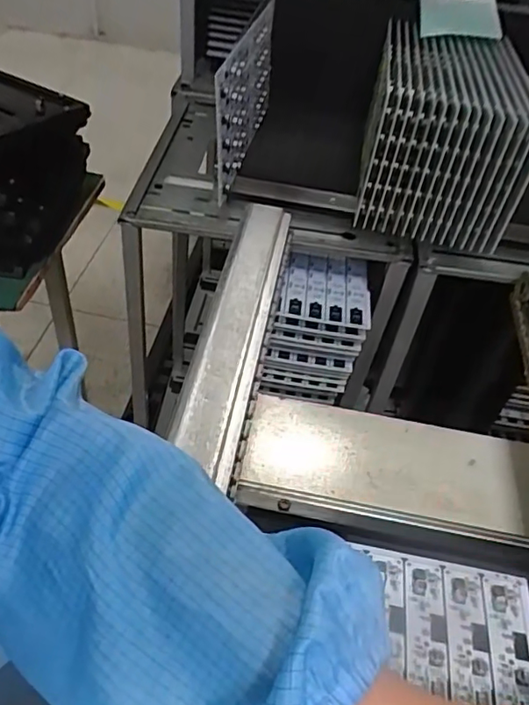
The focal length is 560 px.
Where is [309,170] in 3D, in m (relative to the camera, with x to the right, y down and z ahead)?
(0.055, -0.227, 0.748)

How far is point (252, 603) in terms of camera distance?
0.210 meters

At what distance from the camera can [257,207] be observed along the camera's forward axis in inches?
22.96

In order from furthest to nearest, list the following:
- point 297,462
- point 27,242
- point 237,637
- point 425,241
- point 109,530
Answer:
point 27,242
point 425,241
point 297,462
point 109,530
point 237,637

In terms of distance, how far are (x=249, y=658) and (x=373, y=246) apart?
505 millimetres

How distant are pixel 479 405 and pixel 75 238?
1531 millimetres

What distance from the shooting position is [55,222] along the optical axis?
0.697 m

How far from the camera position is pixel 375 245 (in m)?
0.631

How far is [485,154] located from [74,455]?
1.517ft

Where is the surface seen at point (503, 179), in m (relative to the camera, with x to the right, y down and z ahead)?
(0.215, -0.153, 0.544)

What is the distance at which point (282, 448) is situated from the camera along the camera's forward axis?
1.671 ft

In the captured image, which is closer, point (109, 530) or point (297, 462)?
point (109, 530)

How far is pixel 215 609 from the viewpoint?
0.210 metres

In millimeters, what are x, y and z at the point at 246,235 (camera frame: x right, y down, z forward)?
(-18, -108, 542)

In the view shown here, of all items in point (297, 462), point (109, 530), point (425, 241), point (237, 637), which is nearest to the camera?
point (237, 637)

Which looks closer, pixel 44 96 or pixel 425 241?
pixel 425 241

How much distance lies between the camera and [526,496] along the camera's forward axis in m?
0.492

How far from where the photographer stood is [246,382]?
40.2 centimetres

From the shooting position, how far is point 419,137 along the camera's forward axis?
0.555 meters

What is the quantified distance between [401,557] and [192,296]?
4.096 ft

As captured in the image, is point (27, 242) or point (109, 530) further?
point (27, 242)

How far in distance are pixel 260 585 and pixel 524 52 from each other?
73.9cm

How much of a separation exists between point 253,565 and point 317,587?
0.038 meters
